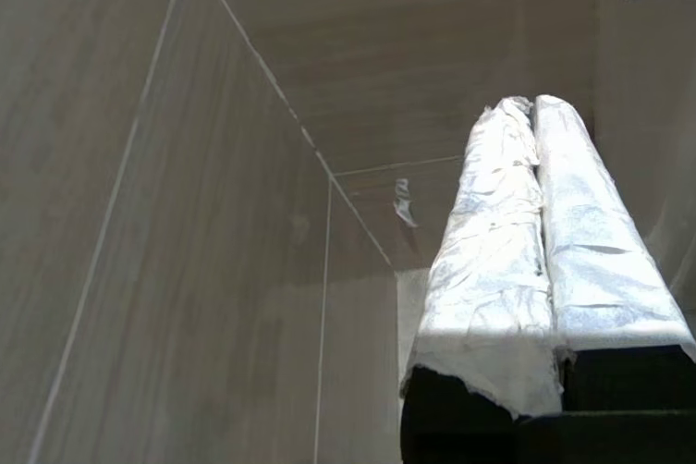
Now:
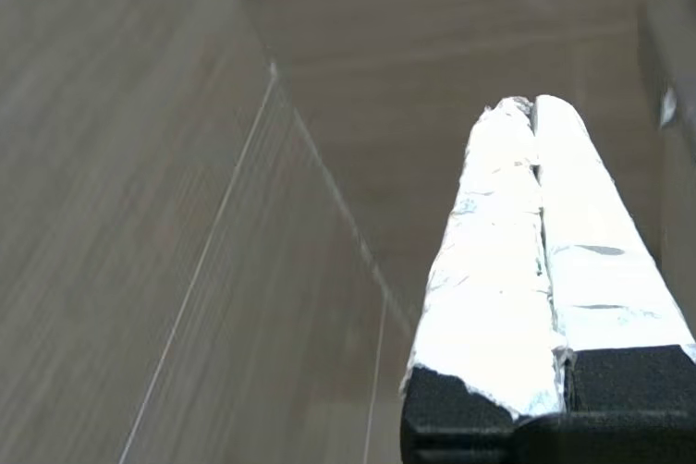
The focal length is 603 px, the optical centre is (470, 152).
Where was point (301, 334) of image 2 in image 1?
[246, 216]
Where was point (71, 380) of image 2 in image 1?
[4, 260]
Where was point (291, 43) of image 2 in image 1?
out of view
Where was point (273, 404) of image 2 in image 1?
[224, 282]
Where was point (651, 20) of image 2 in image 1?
out of view
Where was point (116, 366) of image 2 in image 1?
[52, 247]
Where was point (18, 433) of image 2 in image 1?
out of view
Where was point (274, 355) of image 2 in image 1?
[220, 236]
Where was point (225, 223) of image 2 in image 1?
[152, 104]
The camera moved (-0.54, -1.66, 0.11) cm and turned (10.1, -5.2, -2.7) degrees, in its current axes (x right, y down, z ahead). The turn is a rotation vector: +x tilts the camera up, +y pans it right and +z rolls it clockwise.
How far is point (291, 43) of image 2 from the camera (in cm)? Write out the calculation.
Match in image 1: out of view, so can't triangulate
Depth ~ 44.0 cm
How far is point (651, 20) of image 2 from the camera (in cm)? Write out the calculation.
Match in image 1: out of view, so can't triangulate
Depth ~ 22.7 cm
